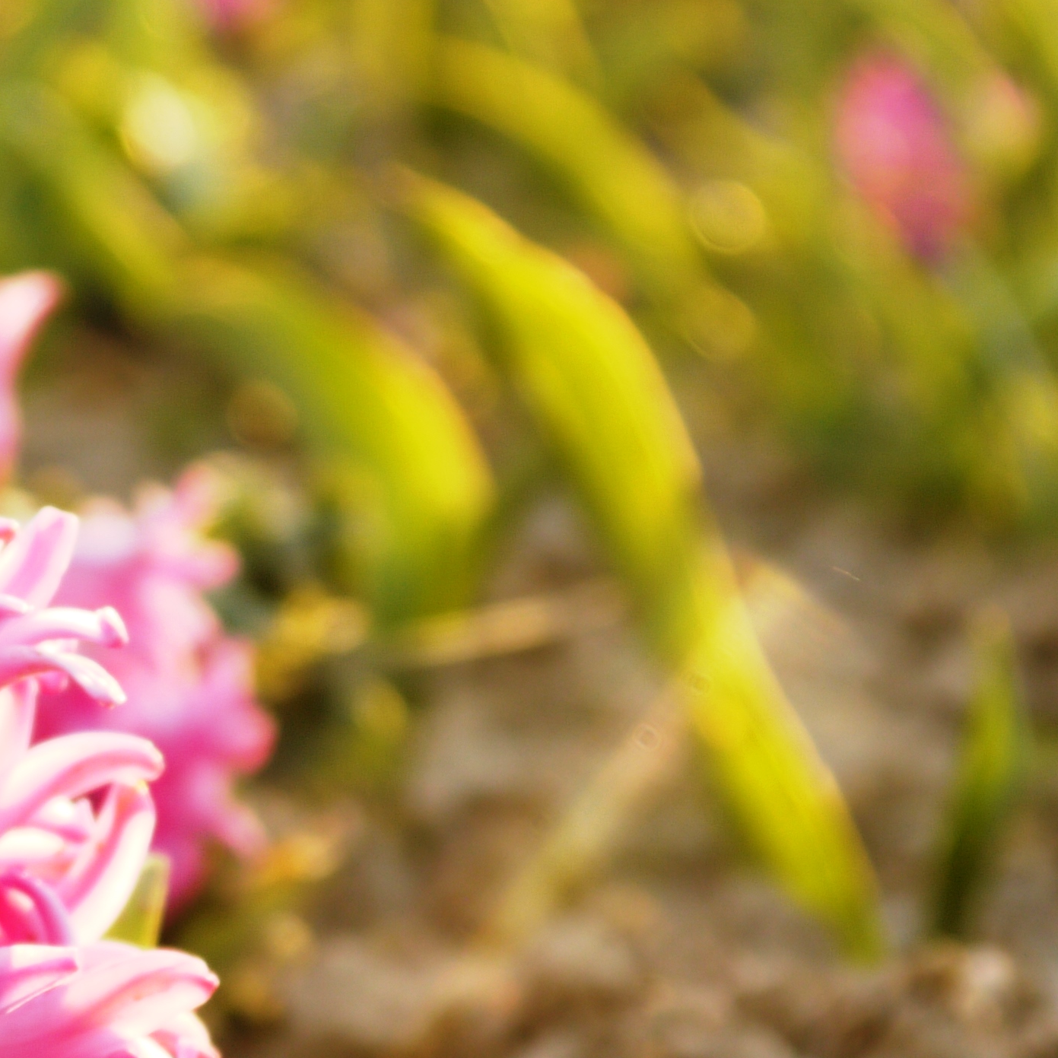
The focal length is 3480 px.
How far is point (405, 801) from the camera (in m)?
0.543
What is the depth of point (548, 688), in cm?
59.3
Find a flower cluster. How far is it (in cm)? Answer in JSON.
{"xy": [121, 580], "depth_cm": 42.2}
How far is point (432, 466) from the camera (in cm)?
55.3
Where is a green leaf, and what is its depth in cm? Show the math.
Pixel: (659, 551)
Opposite edges: (417, 179), (872, 952)
Size in pixels = sqrt((872 - 417)**2 + (952 - 179)**2) = 897 px
Real size ~ 13.1 cm
Depth = focal length * real size / size in pixels = 3480 * 13.1 / 897 = 50.8 cm
